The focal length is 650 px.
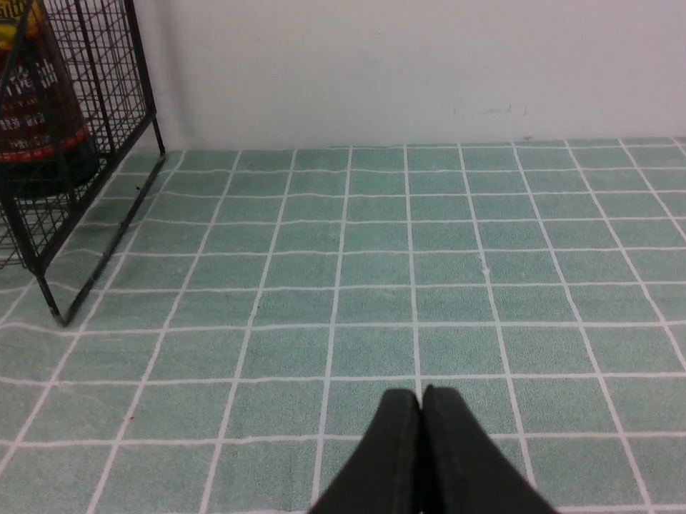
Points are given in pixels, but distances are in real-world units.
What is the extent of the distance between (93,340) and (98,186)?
0.116 metres

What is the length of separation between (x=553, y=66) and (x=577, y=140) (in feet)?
0.255

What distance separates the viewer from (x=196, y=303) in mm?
415

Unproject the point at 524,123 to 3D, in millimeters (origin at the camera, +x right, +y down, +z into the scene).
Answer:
(167, -123, 587)

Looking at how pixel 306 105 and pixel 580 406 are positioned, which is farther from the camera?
pixel 306 105

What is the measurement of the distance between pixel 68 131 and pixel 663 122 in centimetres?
49.4

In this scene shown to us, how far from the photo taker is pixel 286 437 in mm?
324

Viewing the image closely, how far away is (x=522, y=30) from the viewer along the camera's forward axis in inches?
21.13

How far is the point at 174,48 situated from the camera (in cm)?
55.9

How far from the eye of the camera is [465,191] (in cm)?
52.1

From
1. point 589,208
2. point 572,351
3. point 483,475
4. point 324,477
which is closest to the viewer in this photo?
point 483,475

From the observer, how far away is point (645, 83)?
1.836 feet

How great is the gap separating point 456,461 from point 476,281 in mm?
341

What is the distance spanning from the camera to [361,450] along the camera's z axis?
0.299ft

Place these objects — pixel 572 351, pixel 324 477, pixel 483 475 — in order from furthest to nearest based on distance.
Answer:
pixel 572 351 > pixel 324 477 > pixel 483 475

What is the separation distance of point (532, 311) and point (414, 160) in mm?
222

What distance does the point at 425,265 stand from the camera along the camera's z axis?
0.436m

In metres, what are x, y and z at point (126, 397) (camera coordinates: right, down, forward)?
(-0.113, 0.074, 0.351)

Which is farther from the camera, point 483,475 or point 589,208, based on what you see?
point 589,208

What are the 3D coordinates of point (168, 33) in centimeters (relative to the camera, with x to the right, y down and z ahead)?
(-14.2, -18.3, 55.2)

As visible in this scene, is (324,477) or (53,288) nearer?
(324,477)

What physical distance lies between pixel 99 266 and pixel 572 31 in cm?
41.3

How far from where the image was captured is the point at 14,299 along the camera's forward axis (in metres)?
0.423
